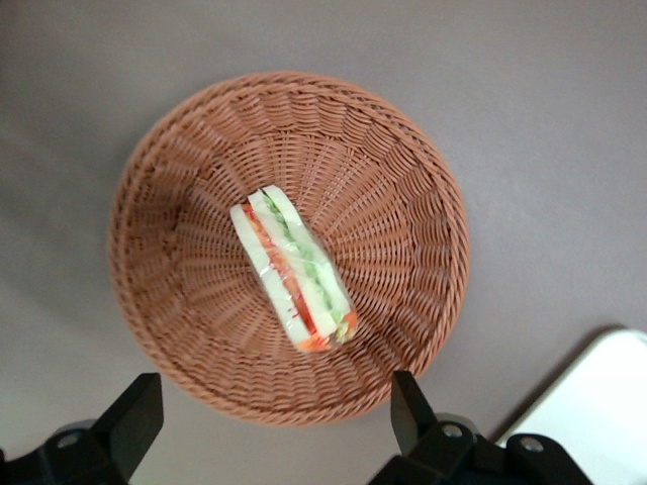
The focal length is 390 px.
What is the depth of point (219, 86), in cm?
28.9
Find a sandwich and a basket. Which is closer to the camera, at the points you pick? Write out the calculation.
Sandwich: at (293, 273), depth ≈ 27.1 cm
Basket: at (202, 192), depth ≈ 34.7 cm
Compare the depths: 27.1 < 34.7
Closer to the camera: sandwich
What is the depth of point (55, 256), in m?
0.379
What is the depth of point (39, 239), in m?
0.376
